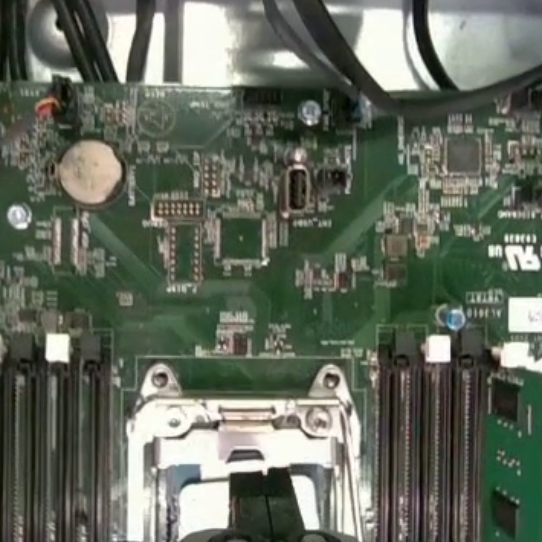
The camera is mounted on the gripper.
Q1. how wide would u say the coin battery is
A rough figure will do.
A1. 0.02m

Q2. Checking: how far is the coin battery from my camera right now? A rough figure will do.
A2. 0.19m

